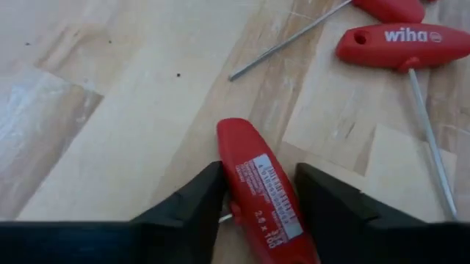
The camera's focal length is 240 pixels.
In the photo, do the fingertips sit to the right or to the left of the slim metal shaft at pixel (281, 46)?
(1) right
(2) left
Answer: 2
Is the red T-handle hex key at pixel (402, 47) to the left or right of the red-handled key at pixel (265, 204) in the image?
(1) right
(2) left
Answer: 1
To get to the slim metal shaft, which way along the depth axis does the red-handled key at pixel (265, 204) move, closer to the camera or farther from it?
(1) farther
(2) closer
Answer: 1
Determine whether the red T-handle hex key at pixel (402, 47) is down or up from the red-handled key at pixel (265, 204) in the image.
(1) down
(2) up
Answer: 2
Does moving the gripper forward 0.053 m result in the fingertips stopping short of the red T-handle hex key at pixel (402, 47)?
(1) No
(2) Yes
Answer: 1
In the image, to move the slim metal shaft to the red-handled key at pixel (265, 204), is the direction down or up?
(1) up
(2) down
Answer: 2
